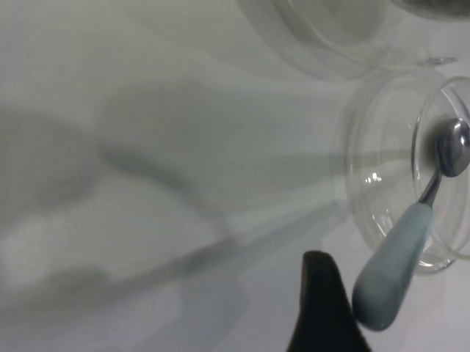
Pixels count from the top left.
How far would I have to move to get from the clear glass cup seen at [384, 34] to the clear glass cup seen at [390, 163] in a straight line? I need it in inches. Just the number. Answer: 2.2
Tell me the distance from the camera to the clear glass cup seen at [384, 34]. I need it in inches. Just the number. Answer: 7.9
